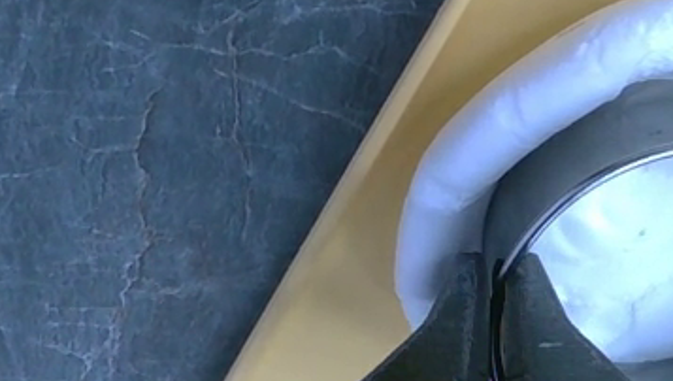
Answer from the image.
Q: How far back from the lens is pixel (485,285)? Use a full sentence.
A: Relative to the camera, pixel (485,285) sits at a depth of 12.7 cm.
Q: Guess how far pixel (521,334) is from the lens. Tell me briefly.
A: Pixel (521,334) sits 10.1 cm from the camera.
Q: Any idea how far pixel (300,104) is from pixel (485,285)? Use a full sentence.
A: Taking depth into account, pixel (300,104) and pixel (485,285) are 5.2 cm apart.
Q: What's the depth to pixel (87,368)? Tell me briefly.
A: The picture puts pixel (87,368) at a depth of 19.0 cm.
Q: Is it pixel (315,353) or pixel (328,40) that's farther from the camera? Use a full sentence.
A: In terms of distance to the camera, between pixel (315,353) and pixel (328,40) the larger belongs to pixel (315,353).
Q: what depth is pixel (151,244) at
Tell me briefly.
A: The distance from the camera to pixel (151,244) is 17.3 cm.
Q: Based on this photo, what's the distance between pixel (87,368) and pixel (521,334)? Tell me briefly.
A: The 3D distance between pixel (87,368) and pixel (521,334) comes to 11.8 cm.
